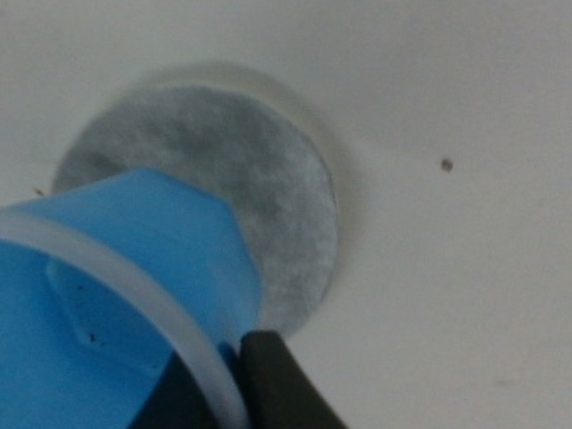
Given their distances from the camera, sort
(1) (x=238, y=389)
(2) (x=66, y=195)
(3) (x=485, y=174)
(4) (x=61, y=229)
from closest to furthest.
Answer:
1. (1) (x=238, y=389)
2. (4) (x=61, y=229)
3. (2) (x=66, y=195)
4. (3) (x=485, y=174)

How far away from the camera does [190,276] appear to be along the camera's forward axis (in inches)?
7.16

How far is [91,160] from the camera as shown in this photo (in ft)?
0.705

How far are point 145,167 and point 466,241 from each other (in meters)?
0.094

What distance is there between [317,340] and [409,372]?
0.028 metres

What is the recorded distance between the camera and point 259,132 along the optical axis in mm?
214

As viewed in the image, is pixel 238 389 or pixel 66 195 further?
pixel 66 195

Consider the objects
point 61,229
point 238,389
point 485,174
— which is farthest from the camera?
point 485,174

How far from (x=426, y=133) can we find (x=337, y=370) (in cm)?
7.4

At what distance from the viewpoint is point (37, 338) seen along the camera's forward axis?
6.46 inches

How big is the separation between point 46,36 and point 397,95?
10.2 centimetres

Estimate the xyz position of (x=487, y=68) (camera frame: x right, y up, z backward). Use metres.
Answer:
(0.054, 0.040, -0.218)

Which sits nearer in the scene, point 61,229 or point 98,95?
point 61,229

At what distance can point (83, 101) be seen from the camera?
0.217 metres

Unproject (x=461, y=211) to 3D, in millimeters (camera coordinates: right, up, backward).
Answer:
(49, 1, -224)

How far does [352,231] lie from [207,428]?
0.140 meters

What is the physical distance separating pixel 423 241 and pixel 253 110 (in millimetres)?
61

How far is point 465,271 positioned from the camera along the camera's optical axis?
0.227 metres

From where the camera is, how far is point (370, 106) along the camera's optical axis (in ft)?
0.719

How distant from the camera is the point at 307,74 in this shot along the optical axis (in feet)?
0.712

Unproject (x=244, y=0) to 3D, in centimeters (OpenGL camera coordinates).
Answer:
(-1.1, 6.0, -21.3)

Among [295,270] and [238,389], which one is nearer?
[238,389]

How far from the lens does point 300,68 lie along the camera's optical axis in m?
0.217
